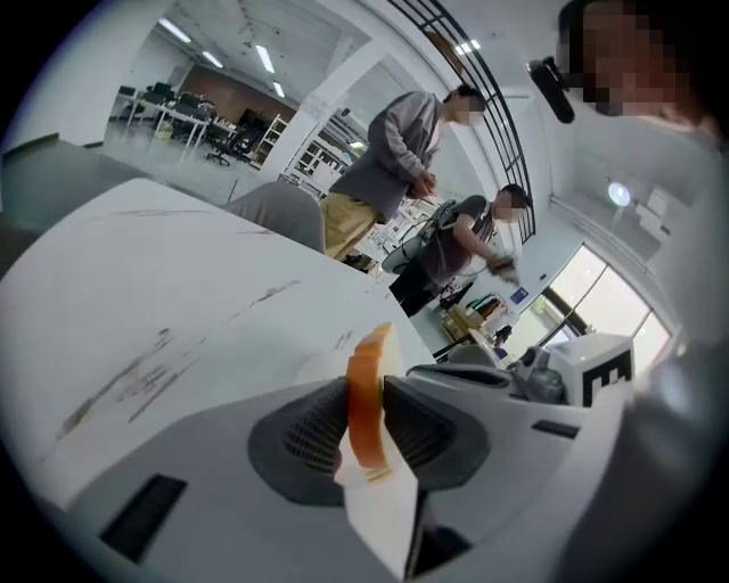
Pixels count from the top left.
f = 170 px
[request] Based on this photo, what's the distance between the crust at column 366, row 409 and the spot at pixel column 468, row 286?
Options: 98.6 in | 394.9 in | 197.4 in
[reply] 197.4 in
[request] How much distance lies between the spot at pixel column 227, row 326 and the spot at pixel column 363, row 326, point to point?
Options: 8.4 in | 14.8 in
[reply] 8.4 in
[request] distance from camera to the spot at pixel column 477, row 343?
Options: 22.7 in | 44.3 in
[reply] 44.3 in
